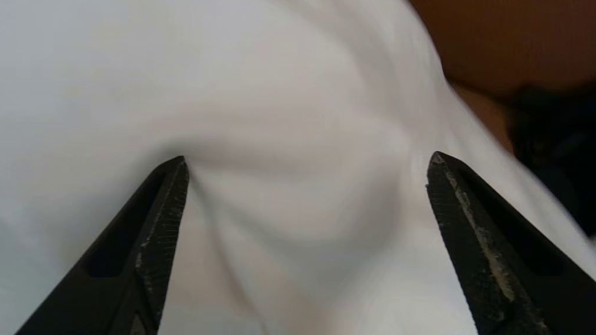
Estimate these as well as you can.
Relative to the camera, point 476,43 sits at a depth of 20 inches.
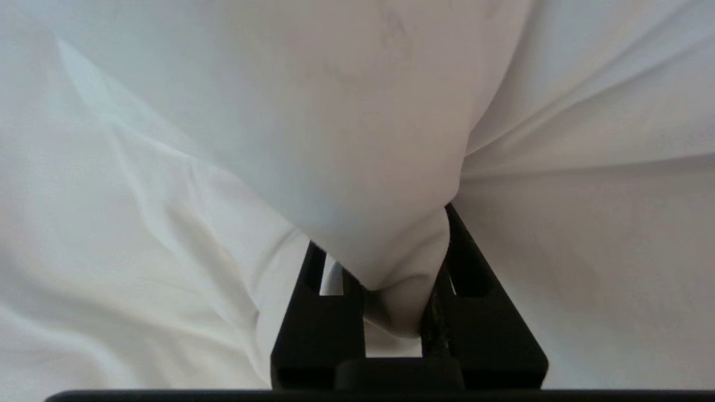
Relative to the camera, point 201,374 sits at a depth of 8 inches.
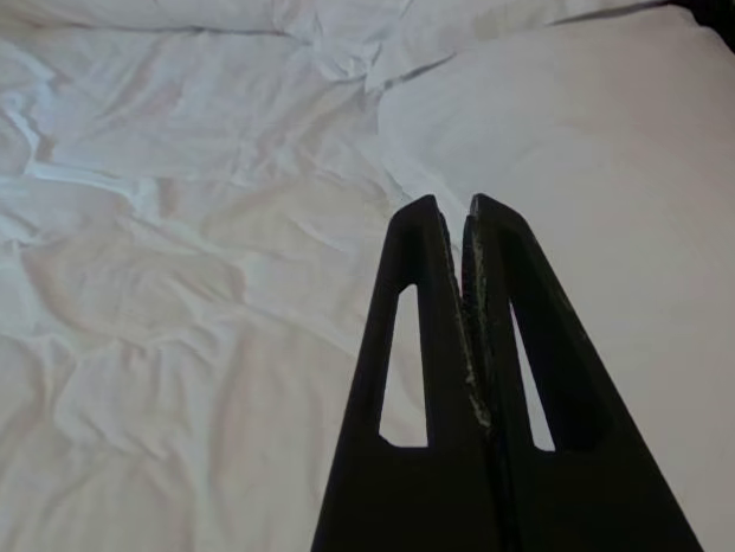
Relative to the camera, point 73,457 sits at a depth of 25 inches.
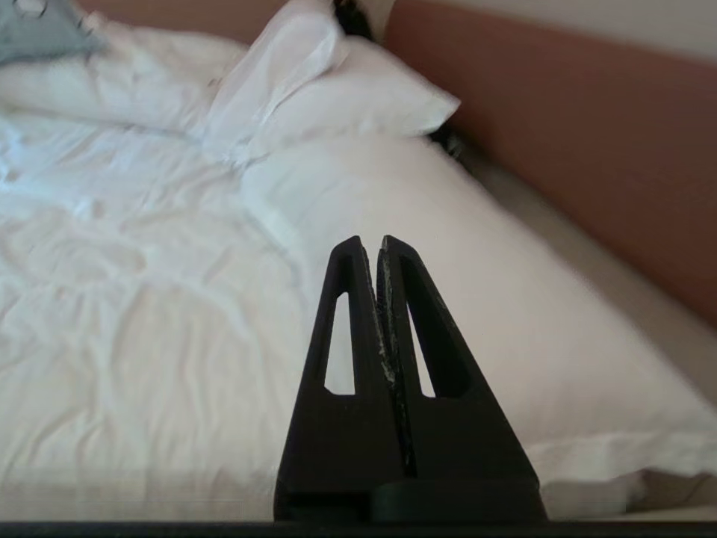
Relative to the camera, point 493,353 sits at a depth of 19 inches.
